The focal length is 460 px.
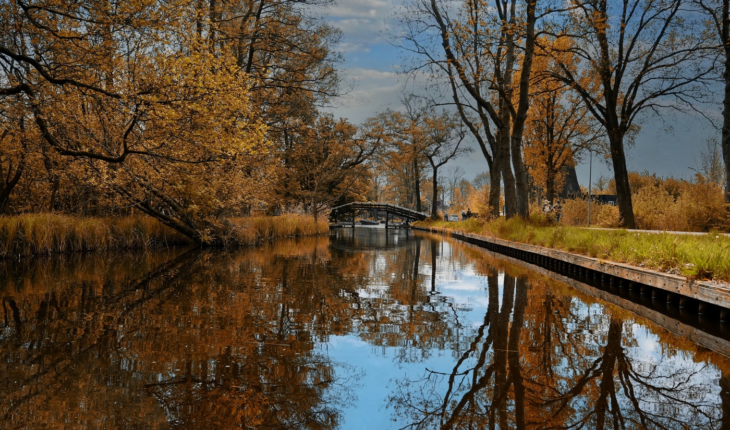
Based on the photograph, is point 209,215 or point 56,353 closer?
point 56,353

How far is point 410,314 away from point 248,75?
762 centimetres

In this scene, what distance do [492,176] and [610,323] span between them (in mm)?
18416

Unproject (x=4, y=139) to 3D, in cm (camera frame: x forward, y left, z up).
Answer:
(1345, 1051, 221)

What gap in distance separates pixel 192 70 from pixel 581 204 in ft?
66.8

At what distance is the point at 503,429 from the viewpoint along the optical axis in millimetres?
2768

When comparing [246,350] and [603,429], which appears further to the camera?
[246,350]

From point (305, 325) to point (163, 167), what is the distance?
734 centimetres

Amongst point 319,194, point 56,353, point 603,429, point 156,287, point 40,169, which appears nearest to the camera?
point 603,429

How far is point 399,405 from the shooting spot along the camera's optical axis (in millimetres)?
3193

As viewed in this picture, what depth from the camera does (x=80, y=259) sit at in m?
10.9

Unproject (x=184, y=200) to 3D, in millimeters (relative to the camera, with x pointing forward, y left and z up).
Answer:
(14617, 5715, 463)

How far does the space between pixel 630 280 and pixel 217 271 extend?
7.65 metres

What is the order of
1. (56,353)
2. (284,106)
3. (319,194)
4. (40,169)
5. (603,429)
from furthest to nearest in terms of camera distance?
(319,194), (284,106), (40,169), (56,353), (603,429)

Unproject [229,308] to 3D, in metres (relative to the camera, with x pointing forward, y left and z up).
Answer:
(5.81, 1.71, -1.18)

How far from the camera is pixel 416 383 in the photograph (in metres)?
3.55

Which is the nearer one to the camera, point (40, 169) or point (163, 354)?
point (163, 354)

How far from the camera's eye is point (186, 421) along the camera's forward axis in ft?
8.96

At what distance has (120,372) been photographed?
3484 millimetres

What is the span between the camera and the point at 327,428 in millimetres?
2795

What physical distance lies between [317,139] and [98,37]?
1935 centimetres

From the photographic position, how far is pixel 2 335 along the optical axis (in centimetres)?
438

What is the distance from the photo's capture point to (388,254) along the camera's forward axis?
15.0 m
